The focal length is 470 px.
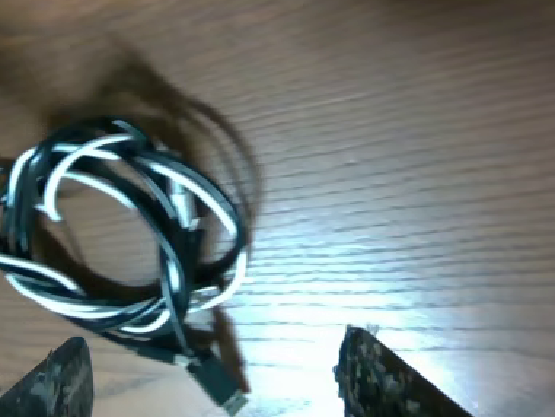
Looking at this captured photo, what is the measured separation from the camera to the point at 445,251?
19.7 centimetres

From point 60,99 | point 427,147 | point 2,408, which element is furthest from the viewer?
point 60,99

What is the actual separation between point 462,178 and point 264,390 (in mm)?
132

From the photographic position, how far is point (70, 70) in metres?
0.205

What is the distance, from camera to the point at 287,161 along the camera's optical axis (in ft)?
0.652

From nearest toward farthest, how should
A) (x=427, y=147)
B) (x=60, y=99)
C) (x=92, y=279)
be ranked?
(x=427, y=147) → (x=60, y=99) → (x=92, y=279)

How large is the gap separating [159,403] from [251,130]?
154 millimetres

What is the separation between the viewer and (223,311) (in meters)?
0.224

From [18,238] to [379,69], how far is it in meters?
0.175

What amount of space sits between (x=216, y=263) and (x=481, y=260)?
10.8 centimetres

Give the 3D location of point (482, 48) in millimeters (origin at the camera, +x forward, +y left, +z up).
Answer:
(176, -70, 55)

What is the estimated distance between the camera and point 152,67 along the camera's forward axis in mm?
198

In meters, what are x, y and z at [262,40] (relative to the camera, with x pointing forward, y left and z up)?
(0.188, 0.006, 0.066)

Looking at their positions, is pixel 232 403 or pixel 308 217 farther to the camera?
pixel 232 403

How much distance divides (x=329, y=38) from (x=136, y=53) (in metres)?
0.081

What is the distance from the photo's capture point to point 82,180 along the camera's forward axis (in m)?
0.192

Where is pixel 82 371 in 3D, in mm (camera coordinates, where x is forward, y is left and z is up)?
(86, 37, -31)

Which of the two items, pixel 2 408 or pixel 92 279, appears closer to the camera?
pixel 2 408

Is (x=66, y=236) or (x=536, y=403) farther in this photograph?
(x=66, y=236)

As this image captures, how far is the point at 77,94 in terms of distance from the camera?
0.208 meters

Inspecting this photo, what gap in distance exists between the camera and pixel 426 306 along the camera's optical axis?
0.672 ft

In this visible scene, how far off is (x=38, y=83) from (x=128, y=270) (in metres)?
0.100

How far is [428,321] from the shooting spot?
0.676ft
